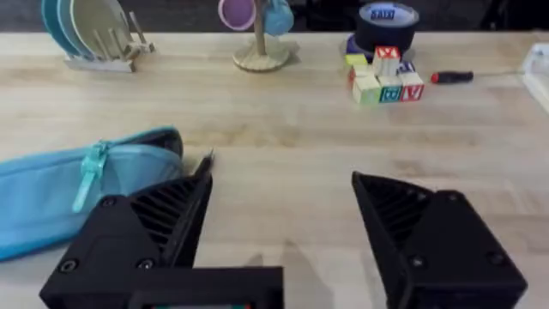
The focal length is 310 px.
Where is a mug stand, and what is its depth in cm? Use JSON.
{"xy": [257, 39], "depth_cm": 52.7}
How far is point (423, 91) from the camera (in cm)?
47.6
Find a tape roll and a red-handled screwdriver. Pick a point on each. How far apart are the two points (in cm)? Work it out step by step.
Tape roll: pixel (386, 25), depth ≈ 47.0 cm
Red-handled screwdriver: pixel (463, 76), depth ≈ 47.9 cm
Offset in the image plane ≈ 14.2 cm
Depth offset = 47.9 - 47.0 = 0.9 cm
Distance = √(offset in the image plane² + depth offset²) = √(14.2² + 0.9²) = 14.2 cm
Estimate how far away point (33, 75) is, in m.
0.537
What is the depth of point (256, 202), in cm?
34.6
